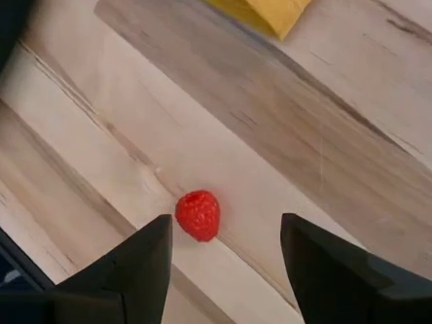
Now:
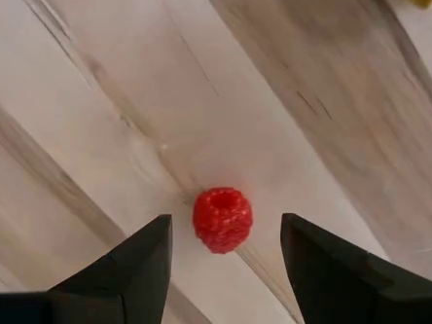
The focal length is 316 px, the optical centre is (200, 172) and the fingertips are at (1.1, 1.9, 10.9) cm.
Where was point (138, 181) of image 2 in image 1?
[147, 197]
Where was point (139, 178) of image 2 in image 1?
[147, 195]
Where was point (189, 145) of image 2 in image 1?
[173, 165]
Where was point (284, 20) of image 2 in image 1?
[208, 70]
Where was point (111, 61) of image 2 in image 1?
[117, 122]
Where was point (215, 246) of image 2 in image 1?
[197, 234]
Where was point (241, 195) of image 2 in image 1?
[210, 194]
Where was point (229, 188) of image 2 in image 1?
[201, 190]
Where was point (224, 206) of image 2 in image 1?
[191, 200]
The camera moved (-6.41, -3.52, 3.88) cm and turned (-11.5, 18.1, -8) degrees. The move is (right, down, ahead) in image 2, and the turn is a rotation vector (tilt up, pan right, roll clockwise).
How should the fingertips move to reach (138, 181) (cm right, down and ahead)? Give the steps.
In image 1: (147, 197)
Lens distortion: small
Without the rotation = (147, 197) rotated by (11.5, -18.1, 8) degrees = (35, 116)
Parallax in x = 35 - 138 = -103 px
Pixels from centre = 35 - 200 = -165 px
Depth = (focal length · move right - pixels from centre · move ahead) / parallax = (316 · (-6.41) - (-165) · 3.88) / (-103) = (-2025.56 - (-640.2)) / (-103) = -1385.36 / (-103) = 13.5 cm
Right of the camera = (x - centre x) · depth / focal length = (138 - 200) · 13.5 / 316 = -2.6 cm
Down from the camera = (y - centre y) · depth / focal length = (181 - 172) · 13.5 / 316 = 0.4 cm
Offset = (right, down, depth) - fingertips = (-2.6, 0.4, 13.5) - (1.1, 1.9, 10.9) = (-3.7, -1.5, 2.6) cm
If I closed now, would that point be between the fingertips? no
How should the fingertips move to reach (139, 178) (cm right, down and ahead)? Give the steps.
In image 1: (147, 195)
Lens distortion: small
Without the rotation = (147, 195) rotated by (11.5, -18.1, 8) degrees = (35, 114)
Parallax in x = 35 - 139 = -104 px
Pixels from centre = 35 - 200 = -165 px
Depth = (focal length · move right - pixels from centre · move ahead) / parallax = (316 · (-6.41) - (-165) · 3.88) / (-104) = (-2025.56 - (-640.2)) / (-104) = -1385.36 / (-104) = 13.3 cm
Right of the camera = (x - centre x) · depth / focal length = (139 - 200) · 13.3 / 316 = -2.6 cm
Down from the camera = (y - centre y) · depth / focal length = (178 - 172) · 13.3 / 316 = 0.3 cm
Offset = (right, down, depth) - fingertips = (-2.6, 0.3, 13.3) - (1.1, 1.9, 10.9) = (-3.7, -1.6, 2.4) cm
If I closed now, would that point be between the fingertips? no
